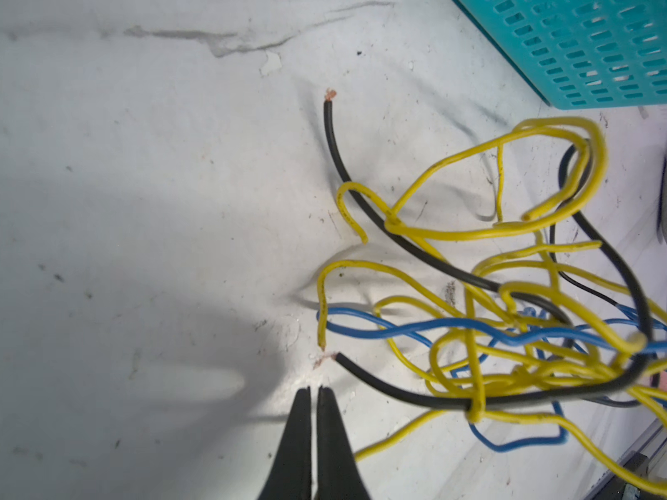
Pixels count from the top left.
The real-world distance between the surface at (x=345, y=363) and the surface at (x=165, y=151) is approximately 0.099 m.
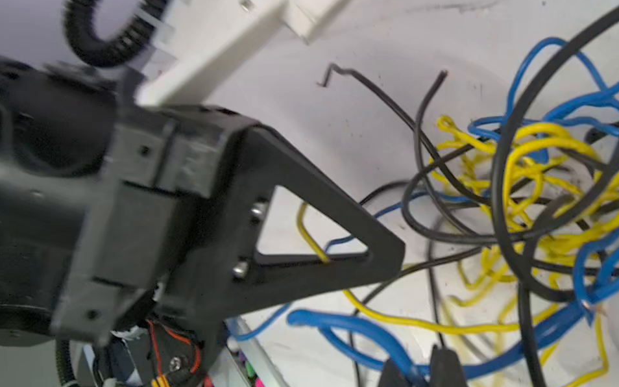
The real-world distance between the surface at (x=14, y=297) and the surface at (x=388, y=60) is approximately 0.267 m.
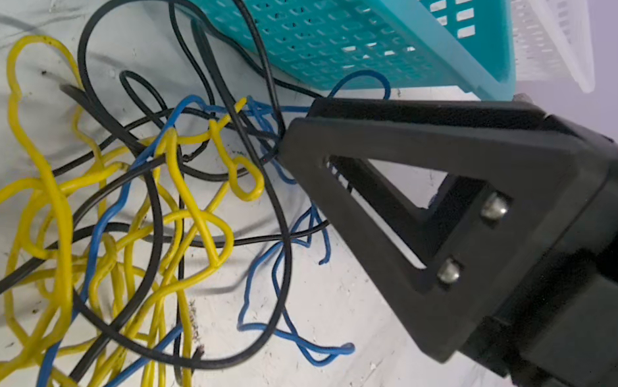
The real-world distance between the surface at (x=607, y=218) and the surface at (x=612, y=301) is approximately 0.019 m.
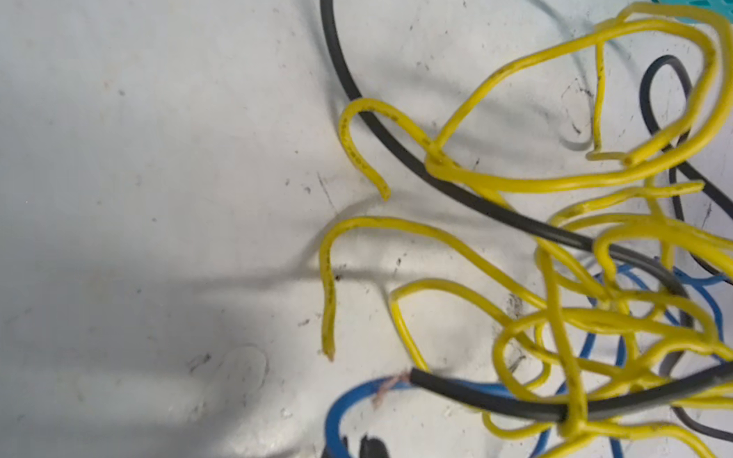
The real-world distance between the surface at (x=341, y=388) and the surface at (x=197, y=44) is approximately 0.086 m.
